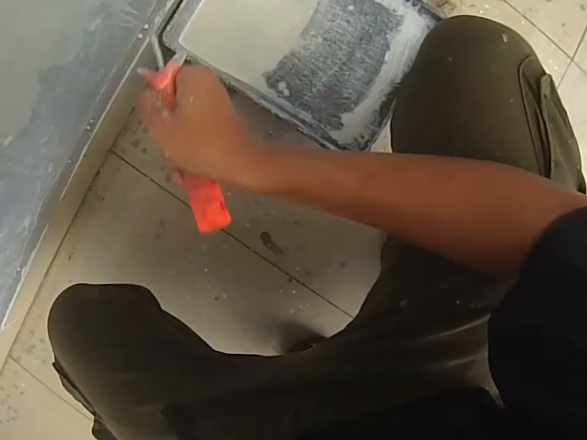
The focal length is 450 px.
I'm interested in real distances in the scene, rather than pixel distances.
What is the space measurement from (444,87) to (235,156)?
194 millimetres

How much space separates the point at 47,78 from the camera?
0.449 metres

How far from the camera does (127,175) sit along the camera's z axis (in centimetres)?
74.6

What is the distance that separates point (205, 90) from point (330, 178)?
123 mm

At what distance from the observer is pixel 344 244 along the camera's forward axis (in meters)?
0.760

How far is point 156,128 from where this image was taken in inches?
13.50

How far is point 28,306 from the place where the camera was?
81.6cm

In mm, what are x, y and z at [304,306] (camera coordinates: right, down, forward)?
(23, 153, 798)

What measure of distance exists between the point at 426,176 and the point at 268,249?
489mm

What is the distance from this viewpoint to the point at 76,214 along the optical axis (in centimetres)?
77.3

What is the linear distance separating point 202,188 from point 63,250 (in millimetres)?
559

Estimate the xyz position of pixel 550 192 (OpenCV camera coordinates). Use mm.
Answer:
(182, -13, 281)

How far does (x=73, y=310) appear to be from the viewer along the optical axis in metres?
0.595

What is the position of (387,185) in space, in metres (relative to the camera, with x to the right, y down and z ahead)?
(0.066, -0.023, 0.315)

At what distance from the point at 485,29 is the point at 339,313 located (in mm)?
561

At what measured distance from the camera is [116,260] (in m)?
0.795

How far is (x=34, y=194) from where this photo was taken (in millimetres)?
601
